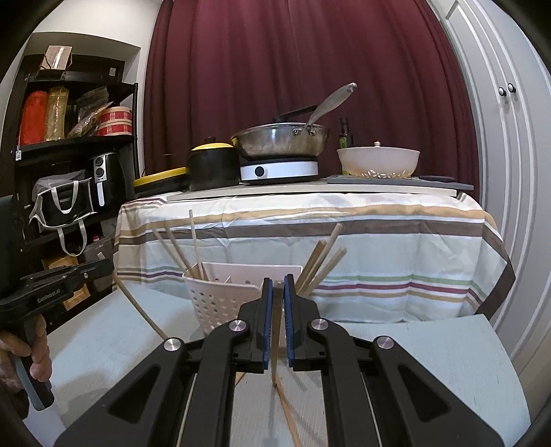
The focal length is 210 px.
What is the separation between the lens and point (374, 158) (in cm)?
42.6

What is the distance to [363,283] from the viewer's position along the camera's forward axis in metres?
0.43

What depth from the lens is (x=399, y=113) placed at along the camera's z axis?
2.332ft

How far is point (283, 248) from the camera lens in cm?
47.4

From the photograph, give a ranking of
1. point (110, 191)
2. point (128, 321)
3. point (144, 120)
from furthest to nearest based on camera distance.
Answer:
point (144, 120) > point (110, 191) > point (128, 321)

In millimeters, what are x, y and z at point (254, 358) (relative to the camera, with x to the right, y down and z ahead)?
(-8, 44, 64)

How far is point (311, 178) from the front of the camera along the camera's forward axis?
0.63 meters

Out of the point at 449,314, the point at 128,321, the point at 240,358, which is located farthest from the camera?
the point at 128,321

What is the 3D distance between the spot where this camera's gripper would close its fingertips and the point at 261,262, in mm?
378

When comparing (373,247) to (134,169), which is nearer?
(373,247)

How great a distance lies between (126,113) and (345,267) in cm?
128.6

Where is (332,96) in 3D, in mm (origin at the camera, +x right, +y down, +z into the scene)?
(114, -278, 356)

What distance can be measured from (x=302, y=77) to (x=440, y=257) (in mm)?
914

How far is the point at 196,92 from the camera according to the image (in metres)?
0.94

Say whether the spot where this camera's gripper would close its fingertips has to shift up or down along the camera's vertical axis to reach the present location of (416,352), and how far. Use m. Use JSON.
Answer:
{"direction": "down", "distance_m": 0.166}

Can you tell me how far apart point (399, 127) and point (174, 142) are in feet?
3.91

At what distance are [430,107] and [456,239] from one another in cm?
67.7

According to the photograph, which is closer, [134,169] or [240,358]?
[240,358]

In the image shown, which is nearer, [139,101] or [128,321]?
[128,321]

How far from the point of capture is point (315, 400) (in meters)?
0.22

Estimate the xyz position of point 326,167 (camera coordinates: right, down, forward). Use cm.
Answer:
(22.0, -28.5, 88.2)

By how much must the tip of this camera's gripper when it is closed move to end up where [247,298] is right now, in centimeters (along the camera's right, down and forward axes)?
(-4.2, 5.5, 15.3)

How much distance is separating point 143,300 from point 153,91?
1224mm

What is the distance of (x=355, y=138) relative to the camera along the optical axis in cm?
82.4

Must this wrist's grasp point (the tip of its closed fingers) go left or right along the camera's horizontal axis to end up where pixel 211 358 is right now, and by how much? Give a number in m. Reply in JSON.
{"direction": "left", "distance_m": 0.023}

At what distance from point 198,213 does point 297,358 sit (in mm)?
537

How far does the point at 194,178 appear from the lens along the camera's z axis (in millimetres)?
717
